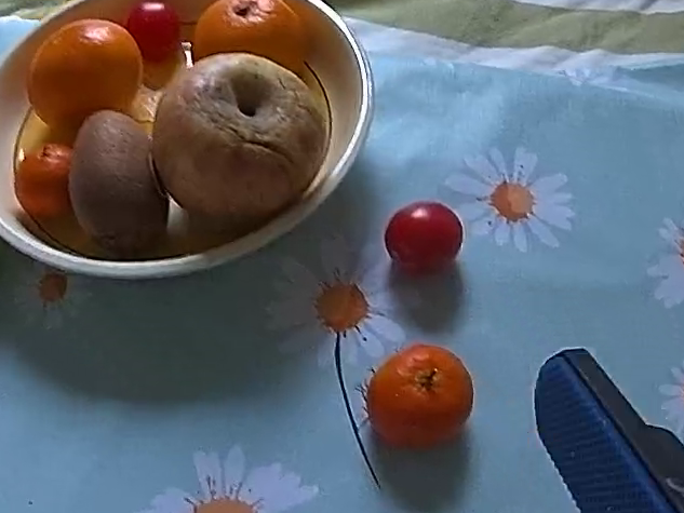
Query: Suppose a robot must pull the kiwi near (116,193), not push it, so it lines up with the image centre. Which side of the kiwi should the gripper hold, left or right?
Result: Right.
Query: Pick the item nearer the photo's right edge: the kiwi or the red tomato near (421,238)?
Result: The red tomato.
